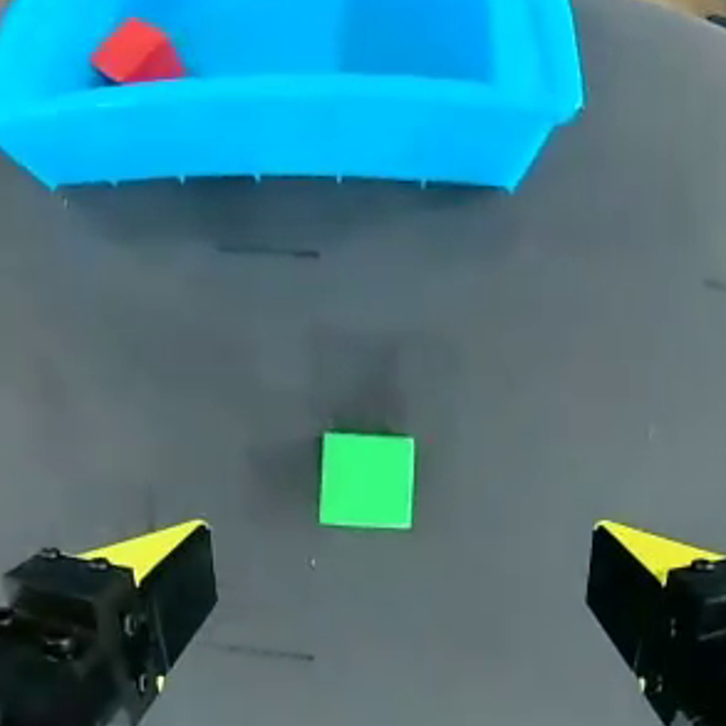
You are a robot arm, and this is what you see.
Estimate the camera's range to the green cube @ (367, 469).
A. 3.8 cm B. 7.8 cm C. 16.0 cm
C. 16.0 cm

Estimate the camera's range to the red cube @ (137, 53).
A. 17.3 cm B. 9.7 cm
A. 17.3 cm

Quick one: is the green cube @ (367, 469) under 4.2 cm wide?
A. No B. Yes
B. Yes

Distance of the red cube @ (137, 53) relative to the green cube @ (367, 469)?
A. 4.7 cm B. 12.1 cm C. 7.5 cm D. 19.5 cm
D. 19.5 cm

